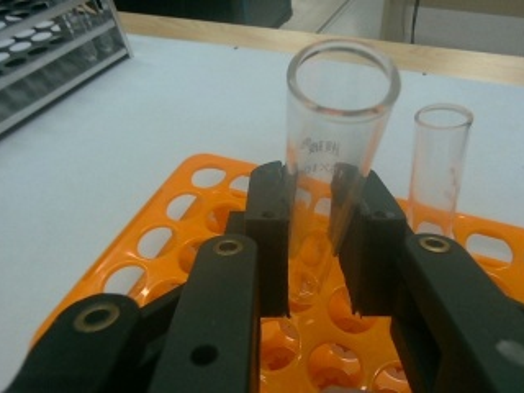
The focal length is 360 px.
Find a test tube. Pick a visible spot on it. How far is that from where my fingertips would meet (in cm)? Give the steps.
Where the fingertips would meet: at (312, 217), depth ≈ 11.2 cm
Test tube: at (442, 118), depth ≈ 9.9 cm
Ahead = object depth - fingertip depth = 9.9 - 11.2 = -1.3 cm
Right of the fingertips ≈ 3.5 cm
Down from the fingertips ≈ -2.8 cm
Total distance = sqrt(ahead^2 + right^2 + down^2) = sqrt((-1.3)^2 + 3.5^2 + (-2.8)^2) = 4.7 cm
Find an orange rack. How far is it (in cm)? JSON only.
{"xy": [326, 347], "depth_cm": 12.2}
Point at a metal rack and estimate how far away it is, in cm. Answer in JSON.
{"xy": [23, 48], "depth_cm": 30.8}
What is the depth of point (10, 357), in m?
0.176
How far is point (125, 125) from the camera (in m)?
0.306
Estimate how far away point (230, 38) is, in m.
0.463
